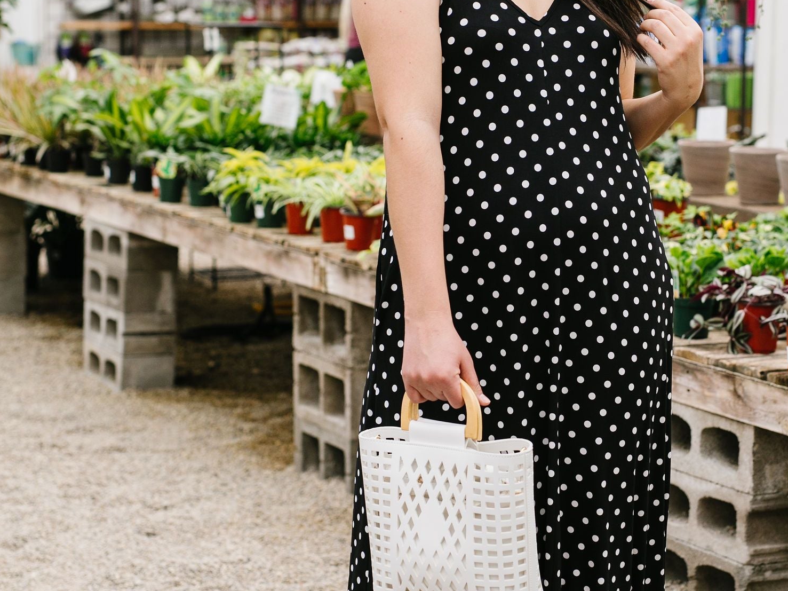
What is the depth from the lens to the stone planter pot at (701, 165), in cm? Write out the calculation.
Opposite edges: (704, 139), (704, 197)
True size parallel to the image plane ≈ 17.0 cm
Size in pixels = 197 − 139 = 58 px
Focal length ≈ 1580 px
Distance from the camera = focal length × true size ÷ size in pixels = 1580 × 17.0 ÷ 58 = 463.1 cm
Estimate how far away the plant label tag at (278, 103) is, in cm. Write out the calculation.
Opposite edges: (286, 85), (275, 127)
True size parallel to the image plane ≈ 15.0 cm
Size in pixels = √((286 − 275)² + (127 − 85)²) = 43 px
Distance from the camera = focal length × true size ÷ size in pixels = 1580 × 15.0 ÷ 43 = 551.2 cm
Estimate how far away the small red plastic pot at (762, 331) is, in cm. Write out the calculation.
Opposite edges: (754, 302), (765, 355)
True size parallel to the image plane ≈ 10.5 cm
Size in pixels = √((765 − 754)² + (355 − 302)²) = 54 px
Distance from the camera = focal length × true size ÷ size in pixels = 1580 × 10.5 ÷ 54 = 307.2 cm
